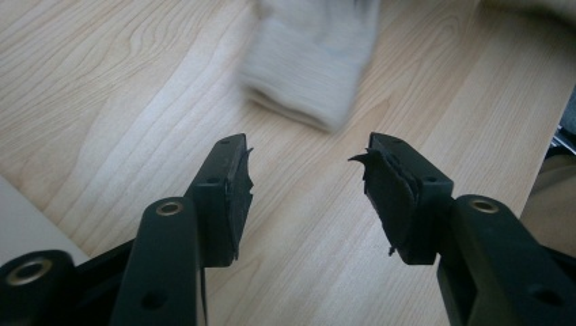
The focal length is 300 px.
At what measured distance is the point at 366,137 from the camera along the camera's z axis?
20.4 cm

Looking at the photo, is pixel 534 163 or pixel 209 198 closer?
pixel 209 198

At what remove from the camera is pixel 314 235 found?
175 mm

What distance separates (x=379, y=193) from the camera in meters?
0.100

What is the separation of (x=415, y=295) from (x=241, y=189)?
138 mm

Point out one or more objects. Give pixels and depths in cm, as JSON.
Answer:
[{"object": "cloth", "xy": [310, 65], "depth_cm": 20.4}]

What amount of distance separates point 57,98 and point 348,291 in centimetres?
20.7

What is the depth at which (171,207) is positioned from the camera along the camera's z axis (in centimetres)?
7.6

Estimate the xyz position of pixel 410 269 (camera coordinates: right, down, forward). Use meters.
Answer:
(0.075, 0.065, 0.178)

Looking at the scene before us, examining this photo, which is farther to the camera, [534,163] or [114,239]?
[534,163]

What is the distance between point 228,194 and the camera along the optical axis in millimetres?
81

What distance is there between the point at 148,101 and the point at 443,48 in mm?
232

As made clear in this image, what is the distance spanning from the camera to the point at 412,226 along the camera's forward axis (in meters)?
0.080

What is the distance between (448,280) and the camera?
7.2 centimetres

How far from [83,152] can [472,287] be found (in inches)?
7.59

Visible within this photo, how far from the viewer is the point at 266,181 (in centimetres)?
18.2

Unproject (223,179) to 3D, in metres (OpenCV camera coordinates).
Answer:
(-0.018, 0.005, 0.081)

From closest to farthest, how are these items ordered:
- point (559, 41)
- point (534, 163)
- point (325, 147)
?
point (325, 147) → point (534, 163) → point (559, 41)
